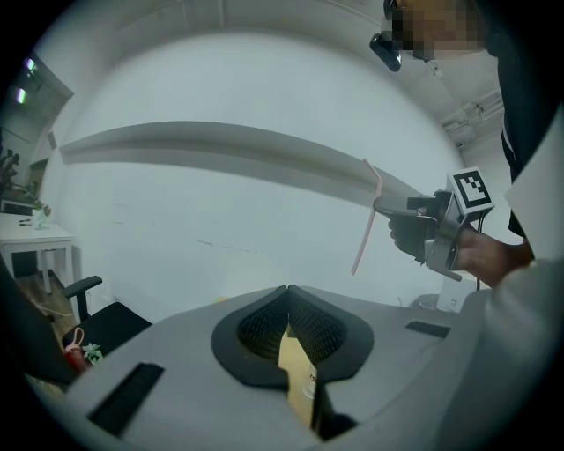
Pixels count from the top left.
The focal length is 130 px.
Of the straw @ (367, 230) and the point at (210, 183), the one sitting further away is the straw @ (367, 230).
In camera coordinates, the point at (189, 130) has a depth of 51.0 centimeters.
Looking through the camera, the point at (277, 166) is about 66.5 centimeters away.
